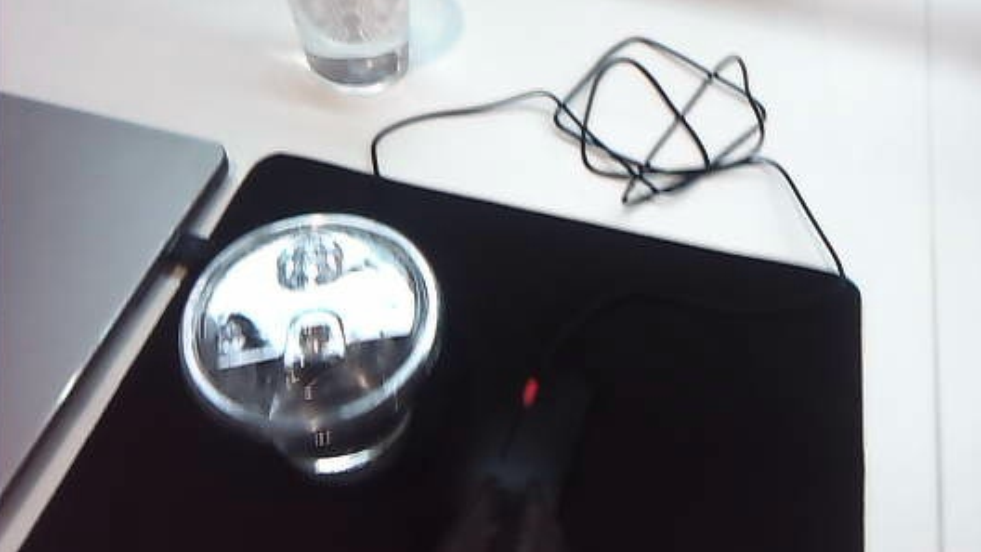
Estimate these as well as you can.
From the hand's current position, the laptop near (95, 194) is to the left.
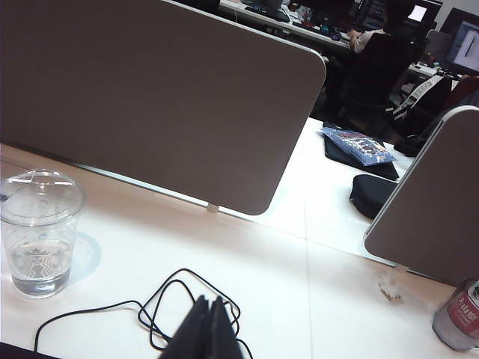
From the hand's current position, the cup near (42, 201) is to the left.
